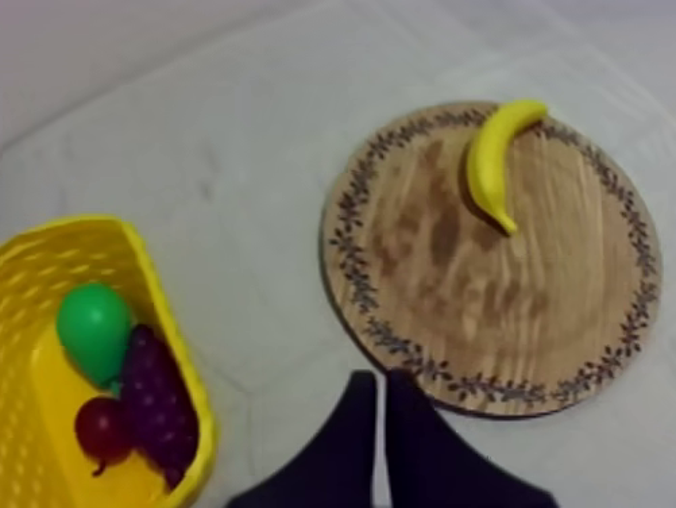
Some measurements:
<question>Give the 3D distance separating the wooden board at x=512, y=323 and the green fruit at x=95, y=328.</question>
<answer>32.3 centimetres</answer>
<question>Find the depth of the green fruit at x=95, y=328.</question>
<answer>35.4 centimetres</answer>
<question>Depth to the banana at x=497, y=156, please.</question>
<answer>45.7 centimetres</answer>
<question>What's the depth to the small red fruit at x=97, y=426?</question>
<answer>33.7 centimetres</answer>
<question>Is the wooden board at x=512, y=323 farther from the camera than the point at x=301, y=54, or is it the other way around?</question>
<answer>The point at x=301, y=54</answer>
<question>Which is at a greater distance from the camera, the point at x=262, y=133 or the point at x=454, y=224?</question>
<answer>The point at x=262, y=133</answer>
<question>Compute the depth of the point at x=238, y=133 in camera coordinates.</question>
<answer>53.2 centimetres</answer>
